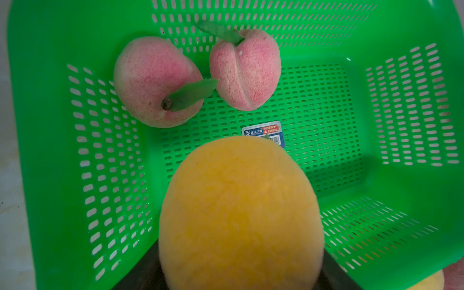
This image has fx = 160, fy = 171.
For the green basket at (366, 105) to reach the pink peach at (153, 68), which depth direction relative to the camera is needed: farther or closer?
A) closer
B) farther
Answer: A)
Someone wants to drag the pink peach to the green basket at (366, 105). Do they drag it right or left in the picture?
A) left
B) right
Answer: B)
